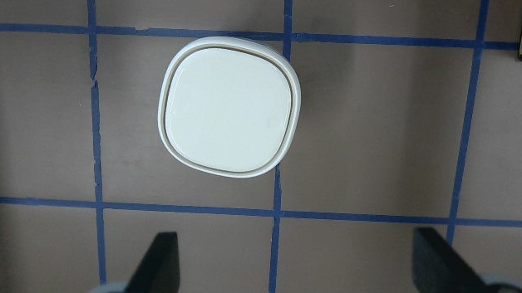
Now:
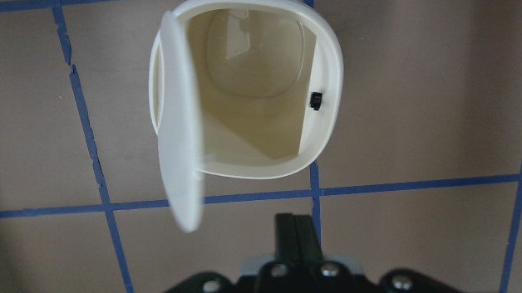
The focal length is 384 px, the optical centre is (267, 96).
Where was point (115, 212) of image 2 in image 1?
[104, 210]
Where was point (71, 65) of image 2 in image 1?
[94, 80]
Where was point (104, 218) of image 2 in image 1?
[94, 215]
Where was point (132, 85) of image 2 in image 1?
[140, 102]
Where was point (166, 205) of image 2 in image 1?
[150, 209]
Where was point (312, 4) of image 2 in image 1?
[288, 57]
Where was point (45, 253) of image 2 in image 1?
[36, 241]
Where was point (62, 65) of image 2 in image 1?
[87, 79]
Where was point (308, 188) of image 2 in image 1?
[271, 208]
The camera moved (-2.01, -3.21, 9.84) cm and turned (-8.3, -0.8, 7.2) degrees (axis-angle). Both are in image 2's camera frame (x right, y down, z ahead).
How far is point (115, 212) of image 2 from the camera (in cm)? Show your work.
In image 1: (104, 210)
Lens distortion: small
Corrected for the turn = (104, 210) rotated by (8.3, 0.8, -7.2) degrees = (127, 169)
Disparity in y = 169 - 212 = -43 px
Pixels from centre = 169 - 96 = 73 px
Depth = (focal length * move down - pixels from centre * move ahead) / disparity = (384 * (-3.21) - 73 * 9.84) / (-43) = (-1232.64 - 718.32) / (-43) = -1950.96 / (-43) = 45.4 cm
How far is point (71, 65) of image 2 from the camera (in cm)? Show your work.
In image 1: (94, 80)
Lens distortion: small
Corrected for the turn = (94, 80) rotated by (8.3, 0.8, -7.2) degrees = (94, 46)
Disparity in x = 94 - 71 = 23 px
Pixels from centre = 94 - 267 = -173 px
Depth = (focal length * move right - pixels from centre * move ahead) / disparity = (384 * (-2.01) - (-173) * 9.84) / 23 = (-771.84 - (-1702.32)) / 23 = 930.48 / 23 = 40.5 cm
